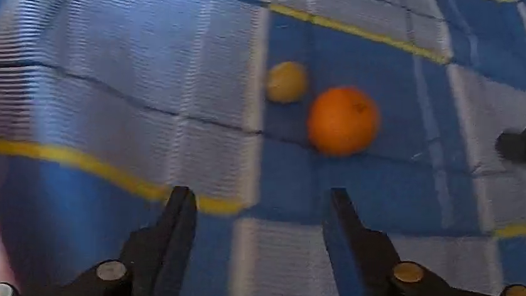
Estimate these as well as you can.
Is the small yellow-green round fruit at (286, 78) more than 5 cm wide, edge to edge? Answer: nope
